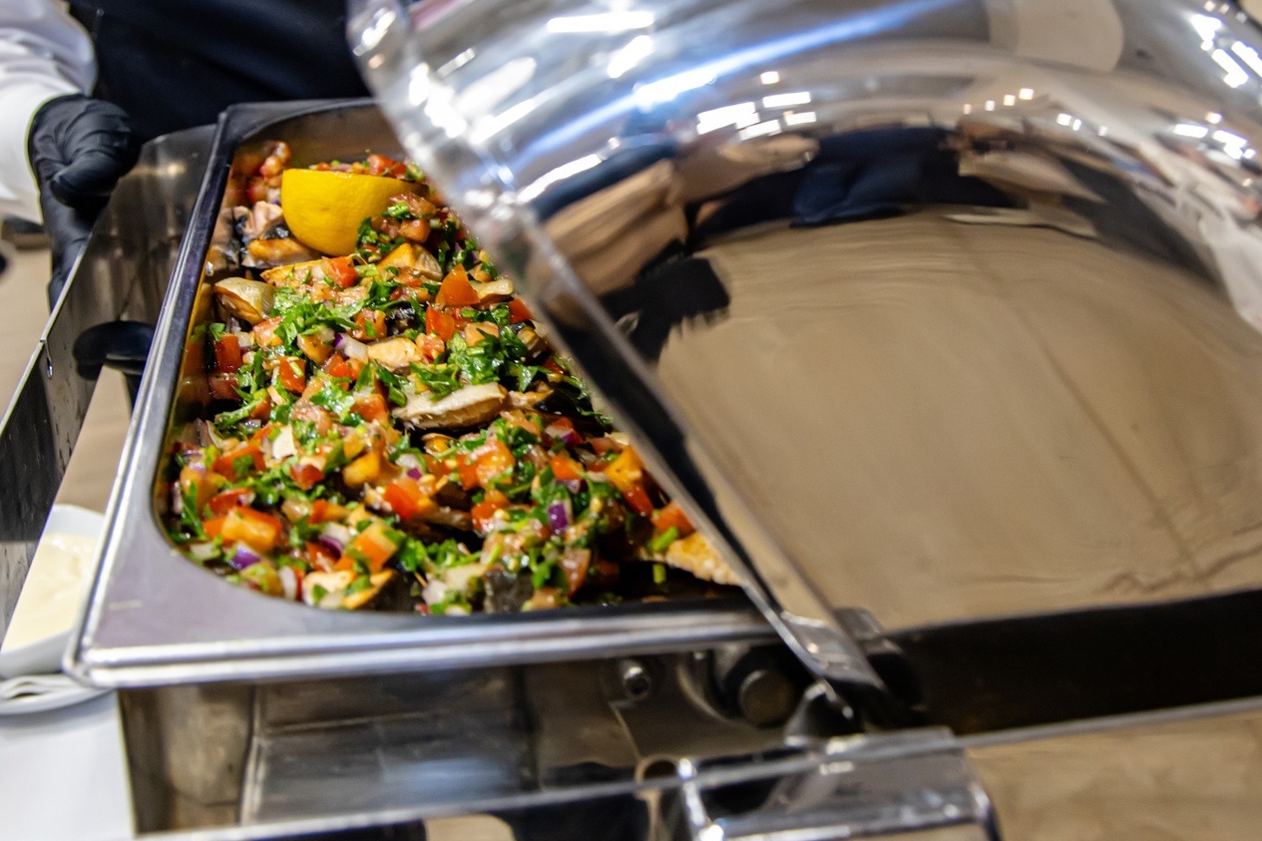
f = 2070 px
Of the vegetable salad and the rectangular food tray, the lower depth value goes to the rectangular food tray.
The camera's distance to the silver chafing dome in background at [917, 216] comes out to 577 millimeters.
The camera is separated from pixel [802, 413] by 577 millimeters.
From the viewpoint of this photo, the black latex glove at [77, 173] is 1144 millimeters away.
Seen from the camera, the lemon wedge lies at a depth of 956 millimeters.
